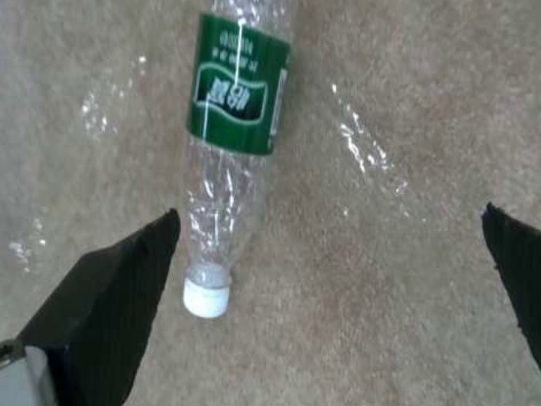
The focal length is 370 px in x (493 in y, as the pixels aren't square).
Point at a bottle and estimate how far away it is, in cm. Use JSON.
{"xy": [245, 34], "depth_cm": 22.0}
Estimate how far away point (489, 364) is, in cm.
23.5
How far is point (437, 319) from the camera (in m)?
0.243
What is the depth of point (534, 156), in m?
0.217
